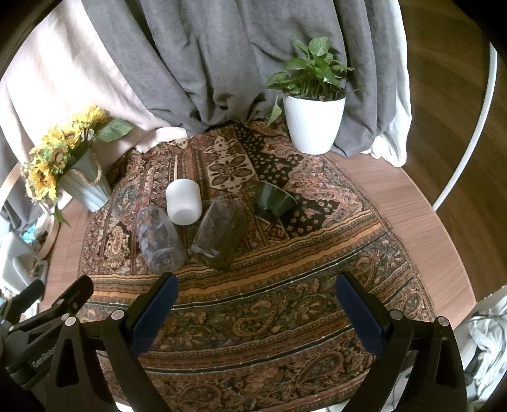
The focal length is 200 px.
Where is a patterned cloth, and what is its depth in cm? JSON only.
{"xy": [259, 335], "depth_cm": 23.2}
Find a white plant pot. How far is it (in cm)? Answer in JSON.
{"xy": [314, 122], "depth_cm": 36.1}
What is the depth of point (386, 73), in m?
0.25
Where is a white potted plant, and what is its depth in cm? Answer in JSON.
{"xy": [310, 83], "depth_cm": 33.6}
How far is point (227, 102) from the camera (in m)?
0.42
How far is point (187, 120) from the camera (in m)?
0.46
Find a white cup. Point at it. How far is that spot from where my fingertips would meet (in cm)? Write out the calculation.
Where the fingertips would meet: pixel (257, 270), depth: about 12.9 cm
White cup: pixel (182, 193), depth: about 32.5 cm
Ahead = object depth - fingertip depth = 32.5 - 12.9 = 19.6 cm
Right of the fingertips: about -13.0 cm
Down from the fingertips: about -7.7 cm
Straight-line distance = sqrt(ahead^2 + right^2 + down^2) = sqrt(19.6^2 + (-13.0)^2 + (-7.7)^2) = 24.7 cm
